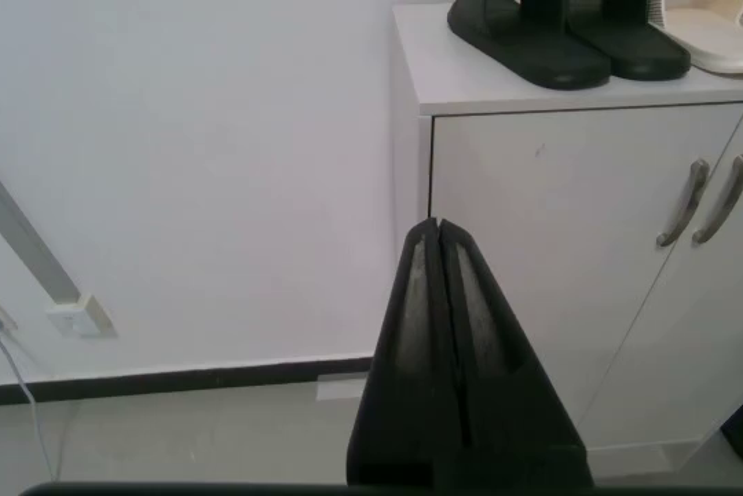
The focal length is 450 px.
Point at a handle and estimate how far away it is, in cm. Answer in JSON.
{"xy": [698, 178], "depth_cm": 40.4}
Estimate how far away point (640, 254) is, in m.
0.476
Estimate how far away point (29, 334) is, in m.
0.868
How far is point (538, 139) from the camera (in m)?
0.364
